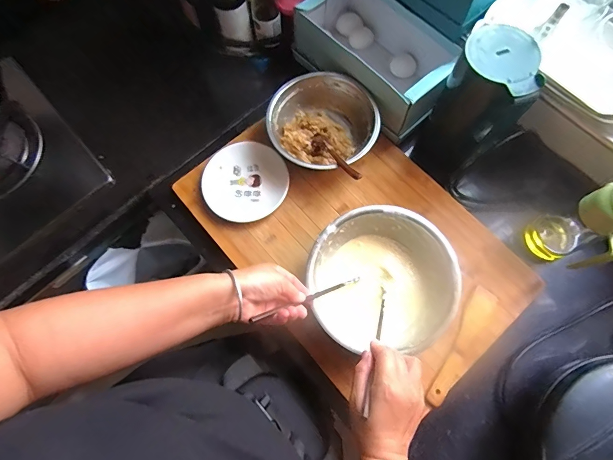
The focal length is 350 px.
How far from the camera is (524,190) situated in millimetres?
642

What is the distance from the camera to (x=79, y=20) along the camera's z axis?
29.70 inches

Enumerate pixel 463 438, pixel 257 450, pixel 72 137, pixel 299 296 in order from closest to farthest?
pixel 257 450 < pixel 299 296 < pixel 463 438 < pixel 72 137

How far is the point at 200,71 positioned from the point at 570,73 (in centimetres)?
64.0

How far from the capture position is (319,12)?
0.672 meters

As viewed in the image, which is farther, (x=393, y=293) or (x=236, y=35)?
(x=236, y=35)

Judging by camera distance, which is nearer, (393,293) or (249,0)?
(393,293)

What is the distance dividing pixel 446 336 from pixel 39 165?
799 millimetres

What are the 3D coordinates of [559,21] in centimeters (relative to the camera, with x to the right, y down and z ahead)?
(35.6, -29.2, 49.8)

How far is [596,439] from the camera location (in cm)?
42.5

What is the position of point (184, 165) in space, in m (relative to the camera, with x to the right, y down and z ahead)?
(-0.231, -0.122, 0.672)

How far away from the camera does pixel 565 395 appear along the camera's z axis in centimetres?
45.7

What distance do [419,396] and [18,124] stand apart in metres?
0.787

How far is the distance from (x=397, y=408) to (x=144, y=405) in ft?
0.835

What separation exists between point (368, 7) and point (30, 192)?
73.9 cm

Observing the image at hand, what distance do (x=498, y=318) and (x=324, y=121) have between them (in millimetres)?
428

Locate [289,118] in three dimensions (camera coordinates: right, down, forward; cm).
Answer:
(-3.0, -20.4, 64.9)

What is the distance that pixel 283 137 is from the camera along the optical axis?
63.7 centimetres

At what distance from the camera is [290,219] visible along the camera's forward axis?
0.617m

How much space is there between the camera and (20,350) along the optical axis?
0.306m

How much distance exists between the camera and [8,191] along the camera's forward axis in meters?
0.670

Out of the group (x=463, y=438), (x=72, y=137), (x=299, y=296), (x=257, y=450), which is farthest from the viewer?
(x=72, y=137)

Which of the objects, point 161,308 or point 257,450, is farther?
point 161,308
